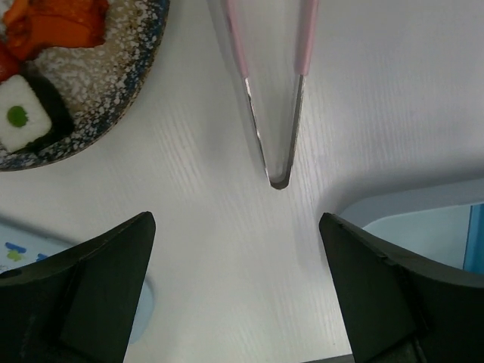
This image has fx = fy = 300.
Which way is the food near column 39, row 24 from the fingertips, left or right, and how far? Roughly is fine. It comes to 114 mm left.
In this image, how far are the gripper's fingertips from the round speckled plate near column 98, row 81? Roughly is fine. Estimated at 142 mm.
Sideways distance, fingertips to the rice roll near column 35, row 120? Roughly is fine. My estimate is 131 mm left.
